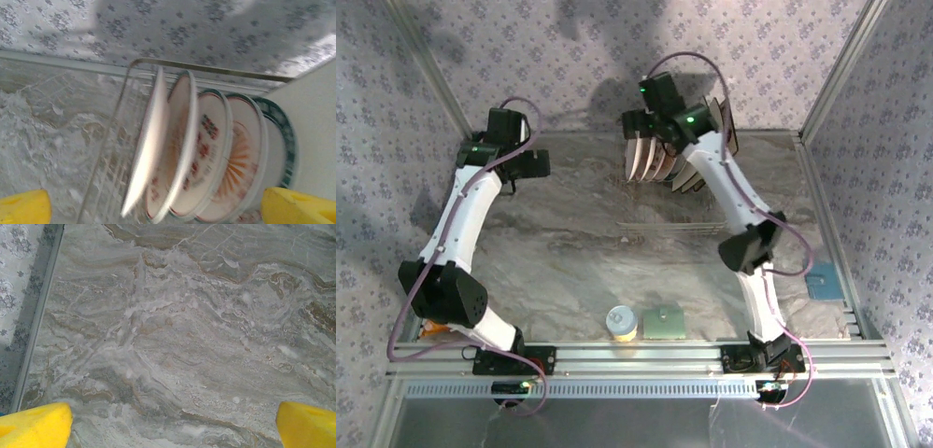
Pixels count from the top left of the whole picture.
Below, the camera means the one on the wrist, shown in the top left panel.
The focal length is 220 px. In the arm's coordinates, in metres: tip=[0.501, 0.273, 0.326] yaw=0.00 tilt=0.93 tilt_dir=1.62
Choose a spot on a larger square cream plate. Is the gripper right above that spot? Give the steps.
Larger square cream plate: at (313, 121)
Spot straight below the gripper: (169, 223)
Error right in the image ≈ 0.167 m
Error up in the image ≈ 0.094 m
Image right, in the arm's axes = (cos(yaw), sin(yaw)) = (cos(0.00), sin(0.00)) = (1.000, 0.000)
Image up, in the arm's axes = (-sin(yaw), cos(yaw)) = (0.000, 1.000)
Move = error right · image right + error up · image up = 0.167 · (1.000, 0.000) + 0.094 · (0.000, 1.000) = (0.167, 0.094) m
Target = tip + move = (0.501, 0.273) + (0.167, 0.094) = (0.668, 0.367) m
Length of the move = √(0.167² + 0.094²) = 0.192 m
Lined up (within 0.02 m)? 0.192 ≥ 0.02, so no
